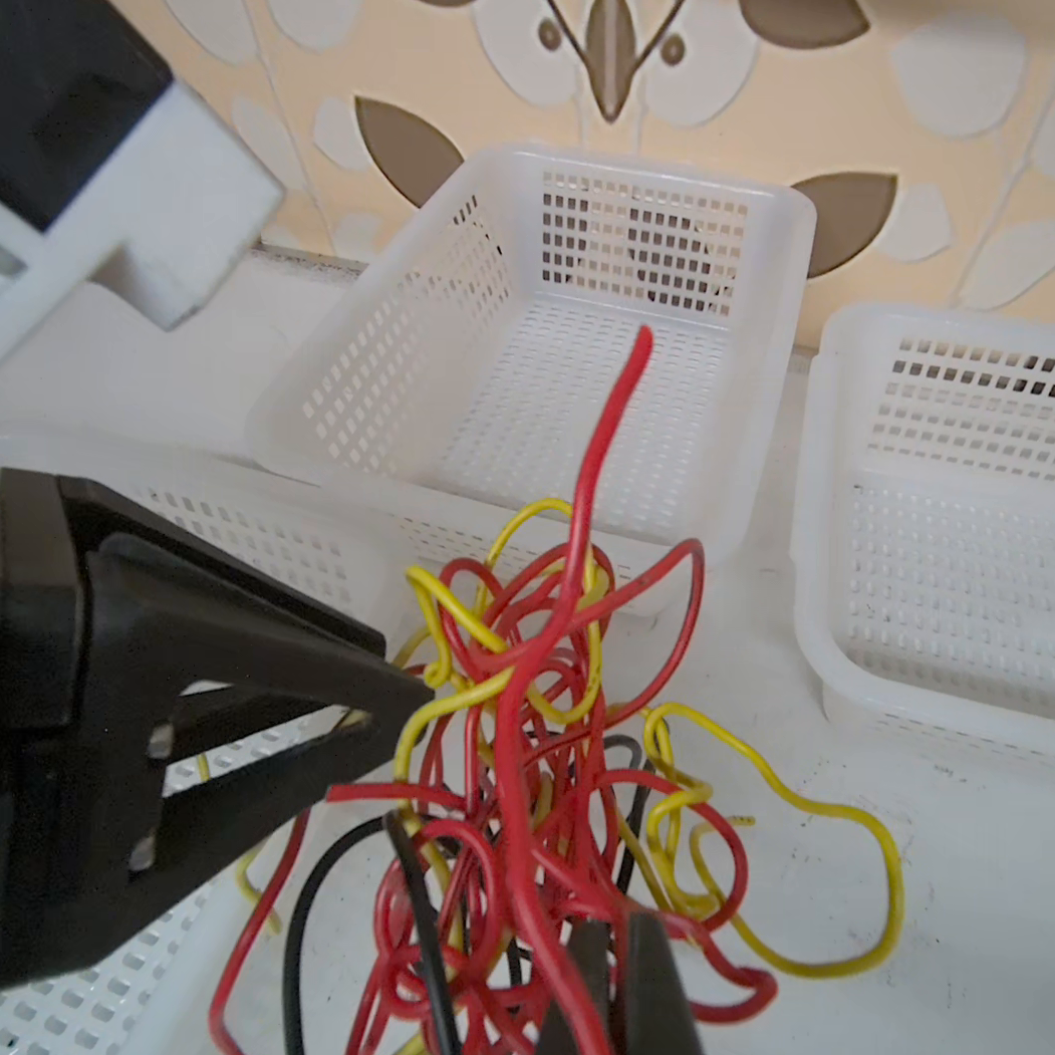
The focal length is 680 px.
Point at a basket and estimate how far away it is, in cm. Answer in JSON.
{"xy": [433, 408], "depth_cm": 48.2}
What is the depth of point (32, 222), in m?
0.093
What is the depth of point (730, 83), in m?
0.465
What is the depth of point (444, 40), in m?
0.493
